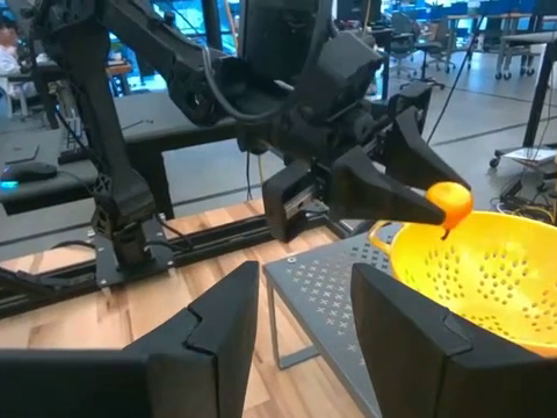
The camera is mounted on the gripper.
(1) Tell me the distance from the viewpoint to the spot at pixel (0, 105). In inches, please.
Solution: The spot at pixel (0, 105) is at a depth of 229.1 in.
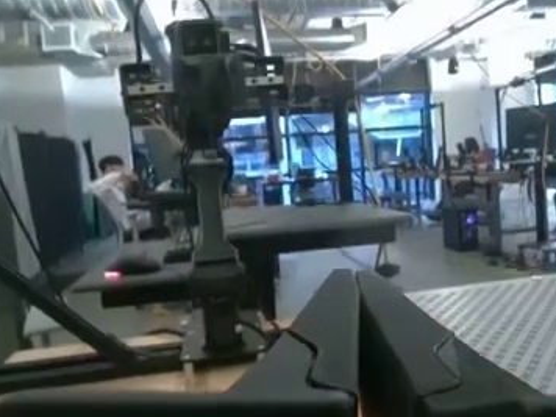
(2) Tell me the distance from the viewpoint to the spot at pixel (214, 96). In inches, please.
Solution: The spot at pixel (214, 96) is at a depth of 20.6 in.
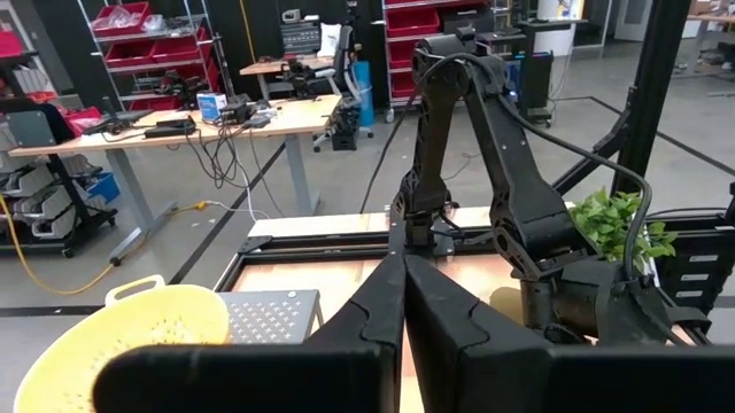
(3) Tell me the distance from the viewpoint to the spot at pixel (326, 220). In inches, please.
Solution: The spot at pixel (326, 220) is at a depth of 35.0 in.
